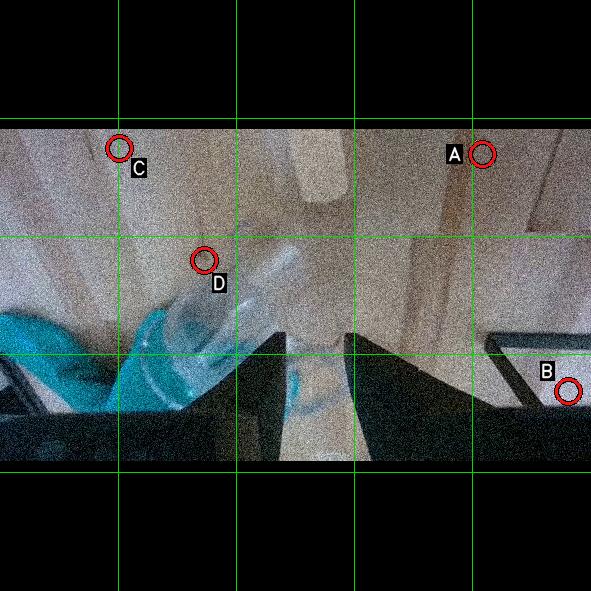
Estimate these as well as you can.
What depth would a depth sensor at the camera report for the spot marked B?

203 millimeters.

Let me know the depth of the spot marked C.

157 millimeters.

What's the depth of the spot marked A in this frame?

141 millimeters.

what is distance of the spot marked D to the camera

184 millimeters.

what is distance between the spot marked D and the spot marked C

72 millimeters.

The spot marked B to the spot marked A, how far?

176 millimeters.

